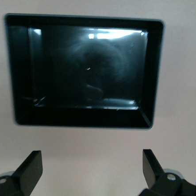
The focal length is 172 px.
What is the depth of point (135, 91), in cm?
47.6
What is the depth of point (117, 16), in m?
0.426
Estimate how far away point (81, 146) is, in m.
0.521
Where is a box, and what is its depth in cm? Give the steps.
Location: (155, 72)
Opposite edges: (10, 69), (158, 74)
Apparent span = sqrt((158 - 10)**2 + (74 - 69)**2) = 148 px
Real span ~ 32.7 cm
Distance = focal length * real span / apparent span = 172 * 32.7 / 148 = 38.0 cm
